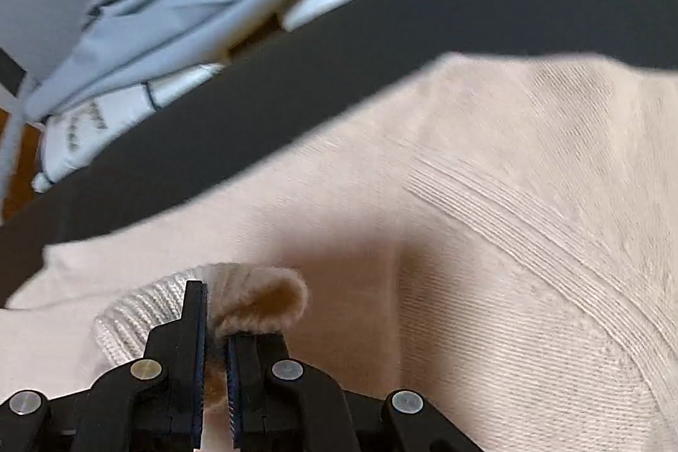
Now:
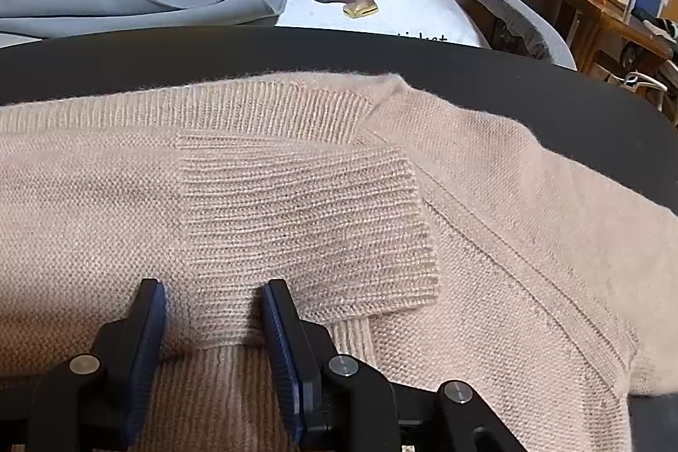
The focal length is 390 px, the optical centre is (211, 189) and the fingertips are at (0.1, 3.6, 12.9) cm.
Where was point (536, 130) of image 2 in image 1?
[628, 39]
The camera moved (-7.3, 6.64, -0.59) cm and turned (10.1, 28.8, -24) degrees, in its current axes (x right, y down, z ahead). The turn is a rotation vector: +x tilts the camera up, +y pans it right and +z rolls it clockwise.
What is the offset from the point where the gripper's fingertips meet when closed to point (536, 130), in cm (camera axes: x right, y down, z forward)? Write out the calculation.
In image 1: (628, 39)
Lens distortion: too large to triangulate
Depth by eye ≈ 19.5 cm
Right of the camera ≈ 22.3 cm
Down from the camera ≈ -4.1 cm
From the fingertips = (right, down, depth) − fingertips = (22.3, -4.1, 19.5) − (0.1, 3.6, 12.9) = (22.2, -7.7, 6.6) cm
Would the fingertips close on that exact spot? no
